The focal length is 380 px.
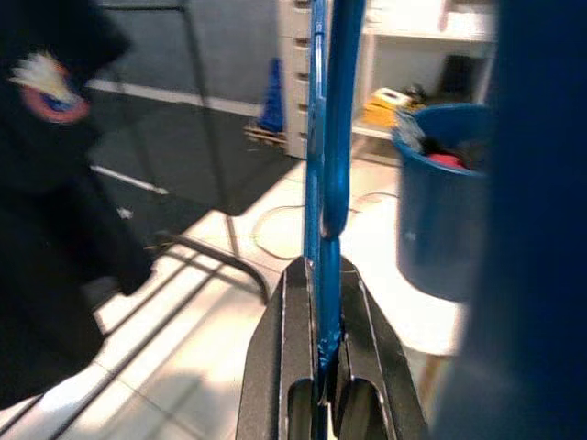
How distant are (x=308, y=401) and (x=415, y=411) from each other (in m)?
0.018

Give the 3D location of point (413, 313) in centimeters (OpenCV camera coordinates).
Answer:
(21.7, 16.9, 67.5)

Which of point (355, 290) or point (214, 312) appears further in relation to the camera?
point (214, 312)

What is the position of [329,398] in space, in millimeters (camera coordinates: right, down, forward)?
(7, 36, 74)

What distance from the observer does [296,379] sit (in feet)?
0.213

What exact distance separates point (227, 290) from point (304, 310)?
3.797 feet

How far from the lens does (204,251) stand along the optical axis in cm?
124.1

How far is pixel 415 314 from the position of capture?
673mm

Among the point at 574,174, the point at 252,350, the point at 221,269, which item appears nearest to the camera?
the point at 574,174

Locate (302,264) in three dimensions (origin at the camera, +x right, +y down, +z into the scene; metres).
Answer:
(0.002, 0.011, 0.093)

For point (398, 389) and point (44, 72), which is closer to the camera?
point (398, 389)

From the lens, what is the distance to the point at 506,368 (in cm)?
6.5

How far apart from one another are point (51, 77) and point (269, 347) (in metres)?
0.477

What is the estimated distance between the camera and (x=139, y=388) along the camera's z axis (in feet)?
3.083

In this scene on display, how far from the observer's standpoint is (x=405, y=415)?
0.203ft

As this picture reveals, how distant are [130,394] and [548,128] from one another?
107.2 cm

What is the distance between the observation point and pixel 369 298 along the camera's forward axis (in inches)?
3.18

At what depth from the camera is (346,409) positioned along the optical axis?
68 mm

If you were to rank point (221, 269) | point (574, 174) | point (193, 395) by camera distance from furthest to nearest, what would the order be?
point (221, 269)
point (193, 395)
point (574, 174)

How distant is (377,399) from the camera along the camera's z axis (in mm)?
64

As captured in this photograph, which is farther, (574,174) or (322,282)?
(322,282)
